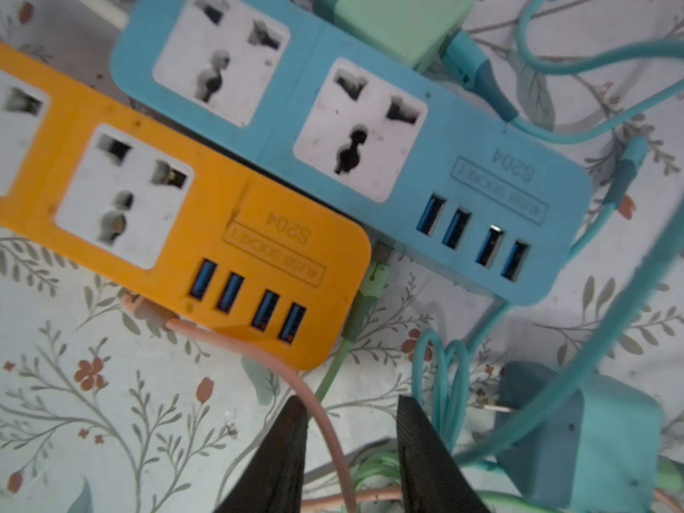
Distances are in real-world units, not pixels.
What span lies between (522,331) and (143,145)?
0.521 feet

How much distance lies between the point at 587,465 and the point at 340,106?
0.464ft

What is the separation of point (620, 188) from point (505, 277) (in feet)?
0.24

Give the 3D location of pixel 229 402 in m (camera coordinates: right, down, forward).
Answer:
(-0.047, 0.058, 0.125)

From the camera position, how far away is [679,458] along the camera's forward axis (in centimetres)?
12.5

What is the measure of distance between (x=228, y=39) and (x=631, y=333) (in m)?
0.19

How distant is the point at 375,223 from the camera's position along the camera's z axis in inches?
3.65

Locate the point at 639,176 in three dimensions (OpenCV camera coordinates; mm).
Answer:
(133, -33, 123)

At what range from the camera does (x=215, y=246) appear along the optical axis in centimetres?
9.3

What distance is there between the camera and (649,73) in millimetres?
122

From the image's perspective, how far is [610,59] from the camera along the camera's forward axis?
0.12 meters

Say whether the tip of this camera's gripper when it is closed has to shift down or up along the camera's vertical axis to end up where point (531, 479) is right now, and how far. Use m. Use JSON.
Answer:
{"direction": "down", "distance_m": 0.024}

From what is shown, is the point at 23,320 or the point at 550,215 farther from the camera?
the point at 23,320

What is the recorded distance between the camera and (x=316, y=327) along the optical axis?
0.09 m

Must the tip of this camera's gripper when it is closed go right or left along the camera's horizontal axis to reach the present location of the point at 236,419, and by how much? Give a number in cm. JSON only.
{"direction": "left", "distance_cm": 4.8}

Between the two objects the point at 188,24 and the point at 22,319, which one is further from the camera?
the point at 22,319

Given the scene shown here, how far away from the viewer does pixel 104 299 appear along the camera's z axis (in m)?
0.12

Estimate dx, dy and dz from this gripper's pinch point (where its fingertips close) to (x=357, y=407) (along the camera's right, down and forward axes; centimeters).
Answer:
(0.3, 1.2, 2.9)

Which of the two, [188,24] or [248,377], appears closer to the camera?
[188,24]

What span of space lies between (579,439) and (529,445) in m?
0.02

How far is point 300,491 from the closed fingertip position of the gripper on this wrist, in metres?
0.03

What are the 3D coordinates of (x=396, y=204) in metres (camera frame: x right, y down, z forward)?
(0.018, -0.016, 0.092)

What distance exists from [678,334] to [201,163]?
20.7 centimetres

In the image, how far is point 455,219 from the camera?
9.4 centimetres

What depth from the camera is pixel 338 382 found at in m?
0.12
